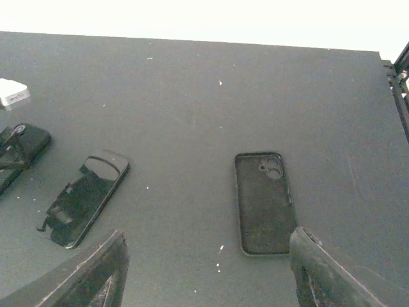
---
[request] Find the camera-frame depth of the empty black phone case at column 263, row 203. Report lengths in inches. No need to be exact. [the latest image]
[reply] about 13 inches
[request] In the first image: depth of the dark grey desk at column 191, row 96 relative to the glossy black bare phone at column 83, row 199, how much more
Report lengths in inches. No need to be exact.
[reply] about 4 inches
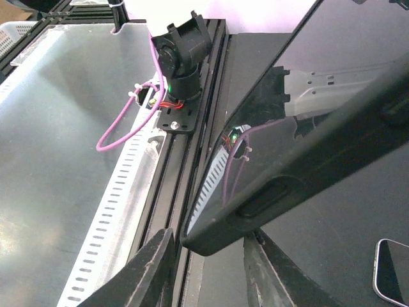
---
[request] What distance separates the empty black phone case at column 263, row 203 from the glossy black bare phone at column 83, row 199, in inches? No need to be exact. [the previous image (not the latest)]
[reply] about 10 inches
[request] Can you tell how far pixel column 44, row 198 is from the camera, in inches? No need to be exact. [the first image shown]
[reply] about 15 inches
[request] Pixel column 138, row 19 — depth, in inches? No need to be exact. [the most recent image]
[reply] about 28 inches
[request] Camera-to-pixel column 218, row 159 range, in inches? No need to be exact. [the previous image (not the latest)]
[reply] about 15 inches
